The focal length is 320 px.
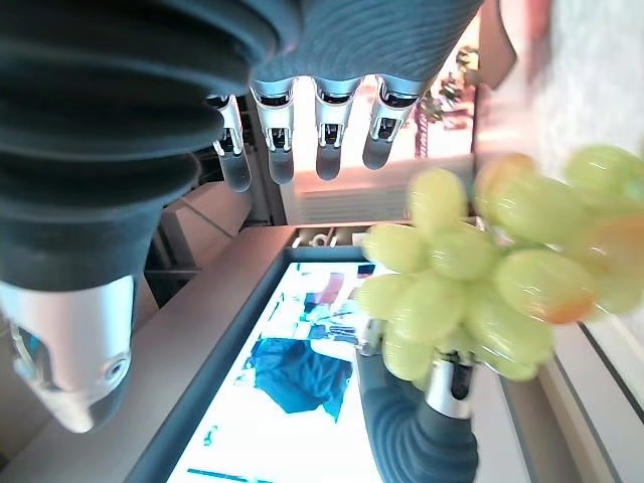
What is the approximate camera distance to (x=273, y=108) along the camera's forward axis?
13.6cm

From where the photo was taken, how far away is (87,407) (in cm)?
6.7

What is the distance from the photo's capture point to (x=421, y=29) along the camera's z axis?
0.231ft

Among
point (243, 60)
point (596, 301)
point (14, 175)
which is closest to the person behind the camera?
point (14, 175)

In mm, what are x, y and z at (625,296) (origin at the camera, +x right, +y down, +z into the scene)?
(139, 16, 138)

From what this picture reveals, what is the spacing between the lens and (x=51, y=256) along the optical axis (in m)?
0.051

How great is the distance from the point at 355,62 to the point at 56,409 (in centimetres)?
10.8

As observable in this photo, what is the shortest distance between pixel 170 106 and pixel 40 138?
0.066ft

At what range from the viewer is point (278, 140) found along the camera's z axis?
0.160 m

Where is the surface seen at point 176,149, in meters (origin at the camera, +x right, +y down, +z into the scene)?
(-0.024, -0.020, 0.058)

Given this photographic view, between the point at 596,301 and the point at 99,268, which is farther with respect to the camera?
the point at 596,301

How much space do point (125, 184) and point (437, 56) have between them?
0.079m

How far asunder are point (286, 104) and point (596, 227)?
5.95 inches

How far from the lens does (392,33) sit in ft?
0.234

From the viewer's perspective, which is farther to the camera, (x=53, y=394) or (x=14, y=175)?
(x=53, y=394)

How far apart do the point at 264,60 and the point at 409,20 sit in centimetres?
3.3

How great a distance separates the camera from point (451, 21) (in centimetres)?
7.0

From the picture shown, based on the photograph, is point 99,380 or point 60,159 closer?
point 60,159

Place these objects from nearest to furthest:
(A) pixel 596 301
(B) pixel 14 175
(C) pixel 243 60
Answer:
(B) pixel 14 175
(C) pixel 243 60
(A) pixel 596 301

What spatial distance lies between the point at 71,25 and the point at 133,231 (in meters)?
0.033

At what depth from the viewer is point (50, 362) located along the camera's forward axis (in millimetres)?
60

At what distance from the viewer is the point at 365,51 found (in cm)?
7.7

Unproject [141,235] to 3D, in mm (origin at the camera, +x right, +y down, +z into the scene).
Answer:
(-34, -5, 65)
